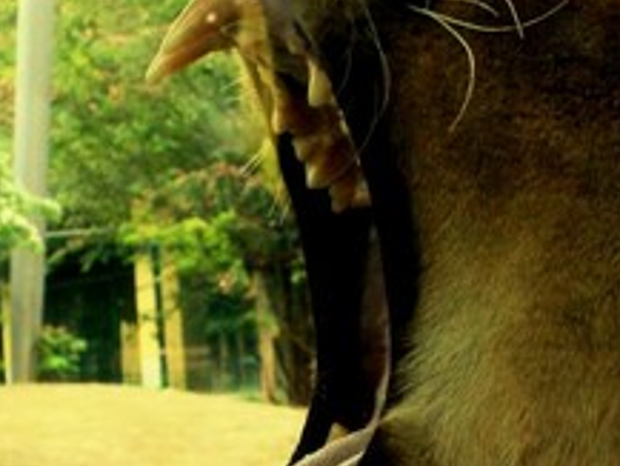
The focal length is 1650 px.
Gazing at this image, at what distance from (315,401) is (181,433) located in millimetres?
3026

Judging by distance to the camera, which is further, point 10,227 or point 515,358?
point 10,227

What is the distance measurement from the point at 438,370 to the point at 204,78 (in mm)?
2087

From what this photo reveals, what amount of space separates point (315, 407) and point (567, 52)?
59 centimetres

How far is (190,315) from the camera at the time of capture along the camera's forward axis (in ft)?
18.0

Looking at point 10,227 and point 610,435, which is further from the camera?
point 10,227

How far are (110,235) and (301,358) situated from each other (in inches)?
28.9

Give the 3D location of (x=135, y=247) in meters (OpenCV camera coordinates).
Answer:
(-0.54, 0.05, 5.22)

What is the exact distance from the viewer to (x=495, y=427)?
1.42 meters

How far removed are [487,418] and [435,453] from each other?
0.22 feet

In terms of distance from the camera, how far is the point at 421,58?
4.90 feet

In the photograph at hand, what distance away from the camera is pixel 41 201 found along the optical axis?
184 inches

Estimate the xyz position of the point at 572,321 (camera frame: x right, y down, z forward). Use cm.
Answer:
(22, 8, 140)

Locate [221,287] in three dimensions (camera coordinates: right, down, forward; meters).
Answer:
(-0.28, 0.17, 5.32)

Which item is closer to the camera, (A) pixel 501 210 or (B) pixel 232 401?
(A) pixel 501 210

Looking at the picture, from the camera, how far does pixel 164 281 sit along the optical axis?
211 inches

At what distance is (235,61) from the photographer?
1.88 m

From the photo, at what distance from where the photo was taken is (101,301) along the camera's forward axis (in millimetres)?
4910

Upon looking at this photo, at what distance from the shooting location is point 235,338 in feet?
18.3

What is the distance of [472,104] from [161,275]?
12.8ft

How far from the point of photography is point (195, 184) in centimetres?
503
